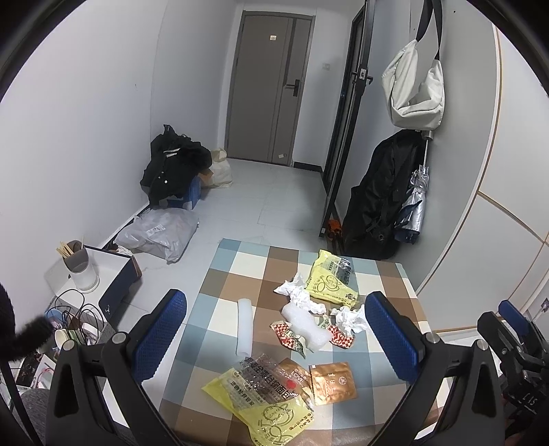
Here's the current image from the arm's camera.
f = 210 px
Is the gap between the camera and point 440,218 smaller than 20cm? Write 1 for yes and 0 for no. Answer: 0
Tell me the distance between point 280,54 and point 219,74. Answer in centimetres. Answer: The distance is about 73.3cm.
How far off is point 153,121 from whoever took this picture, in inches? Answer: Roughly 39.9in.
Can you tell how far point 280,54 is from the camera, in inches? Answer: Roughly 68.3in.
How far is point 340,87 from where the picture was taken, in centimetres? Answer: It's roughly 186.9cm from the lens.
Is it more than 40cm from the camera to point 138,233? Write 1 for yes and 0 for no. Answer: 1
